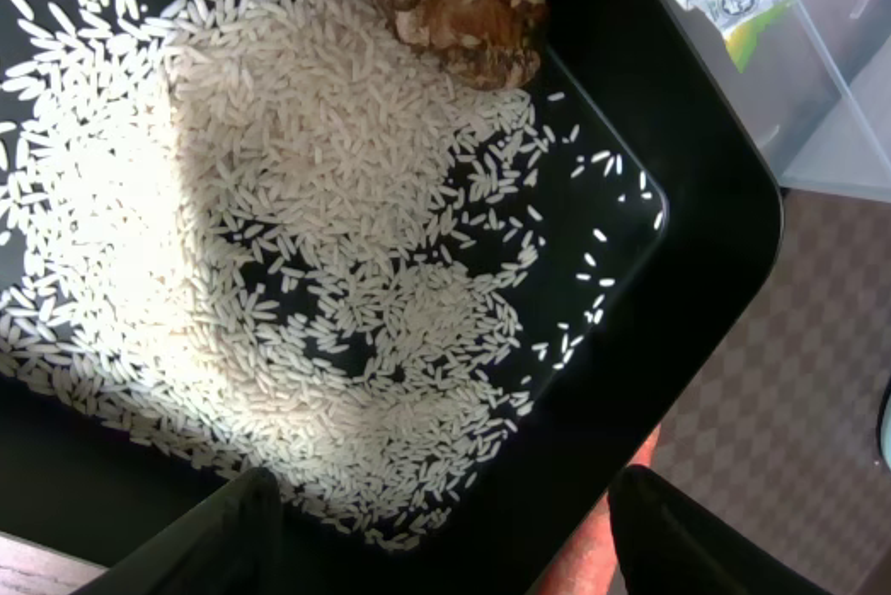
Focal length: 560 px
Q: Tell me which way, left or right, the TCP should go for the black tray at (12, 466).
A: Left.
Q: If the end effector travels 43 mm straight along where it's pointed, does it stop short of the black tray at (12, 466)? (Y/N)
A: N.
